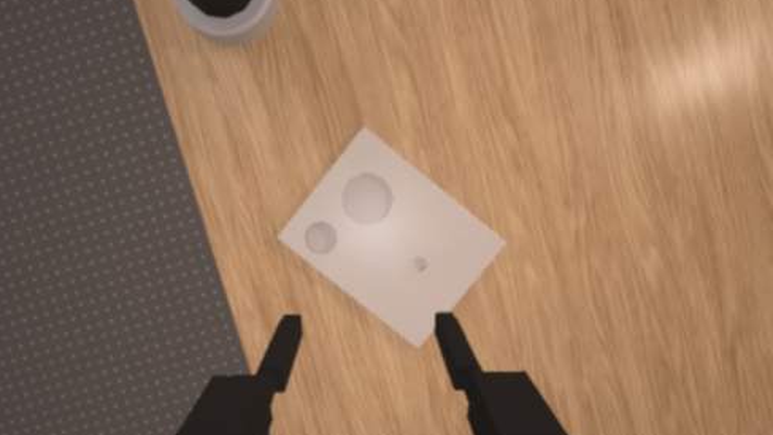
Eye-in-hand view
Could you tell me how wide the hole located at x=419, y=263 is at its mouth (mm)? 13
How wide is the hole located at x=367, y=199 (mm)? 46
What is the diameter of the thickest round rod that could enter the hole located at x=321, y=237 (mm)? 30
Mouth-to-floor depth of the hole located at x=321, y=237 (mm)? 8
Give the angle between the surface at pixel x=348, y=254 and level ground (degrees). 0
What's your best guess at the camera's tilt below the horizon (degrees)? 87
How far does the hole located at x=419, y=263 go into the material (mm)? 5
